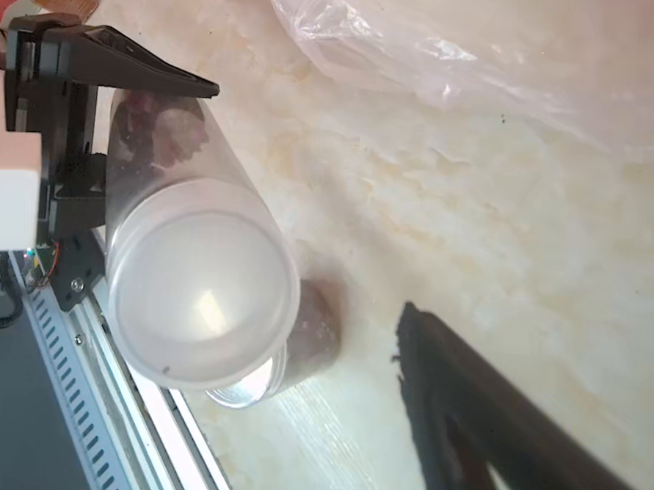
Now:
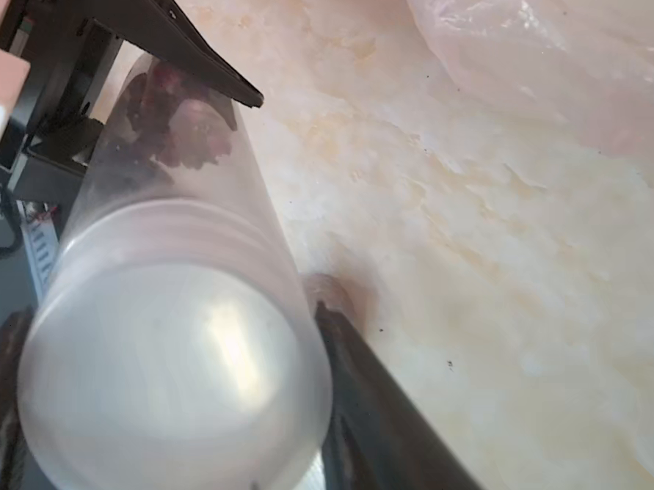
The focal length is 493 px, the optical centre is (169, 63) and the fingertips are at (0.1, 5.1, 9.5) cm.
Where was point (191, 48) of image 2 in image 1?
[152, 72]
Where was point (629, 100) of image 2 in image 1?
[431, 62]
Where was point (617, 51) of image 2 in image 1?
[416, 30]
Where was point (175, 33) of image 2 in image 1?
[136, 66]
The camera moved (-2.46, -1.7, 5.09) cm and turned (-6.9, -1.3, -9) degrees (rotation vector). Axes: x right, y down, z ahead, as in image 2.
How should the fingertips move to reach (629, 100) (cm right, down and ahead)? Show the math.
Same point in image 1: (431, 62)
Lens distortion: small
Corrected for the turn = (431, 62) rotated by (6.9, 1.3, 9) degrees = (448, 45)
Disparity in x = 448 − 629 = -181 px
Pixels from centre = 448 − 169 = 279 px
Depth = (focal length × move right − pixels from centre × move ahead) ÷ disparity = (493 × (-2.46) − 279 × 5.09) ÷ (-181) = (-1212.78 − 1420.11) ÷ (-181) = -2632.89 ÷ (-181) = 14.5 cm
Right of the camera = (x − centre x) × depth ÷ focal length = (629 − 169) × 14.5 ÷ 493 = 13.5 cm
Down from the camera = (y − centre y) × depth ÷ focal length = (100 − 63) × 14.5 ÷ 493 = 1.1 cm
Offset = (right, down, depth) − fingertips = (13.5, 1.1, 14.5) − (0.1, 5.1, 9.5) = (13.4, -4.0, 5.0) cm
Is that point where the fingertips would close? no
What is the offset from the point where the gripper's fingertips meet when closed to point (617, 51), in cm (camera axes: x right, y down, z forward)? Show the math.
Same point in image 1: (416, 30)
Lens distortion: small
Corrected for the turn = (416, 30) rotated by (6.9, 1.3, 9) degrees = (440, 10)
Disparity in x = 440 − 617 = -177 px
Pixels from centre = 440 − 169 = 271 px
Depth = (focal length × move right − pixels from centre × move ahead) ÷ disparity = (493 × (-2.46) − 271 × 5.09) ÷ (-177) = (-1212.78 − 1379.39) ÷ (-177) = -2592.17 ÷ (-177) = 14.6 cm
Right of the camera = (x − centre x) × depth ÷ focal length = (617 − 169) × 14.6 ÷ 493 = 13.3 cm
Down from the camera = (y − centre y) × depth ÷ focal length = (51 − 63) × 14.6 ÷ 493 = -0.4 cm
Offset = (right, down, depth) − fingertips = (13.3, -0.4, 14.6) − (0.1, 5.1, 9.5) = (13.2, -5.5, 5.1) cm
Is that point where the fingertips would close? no
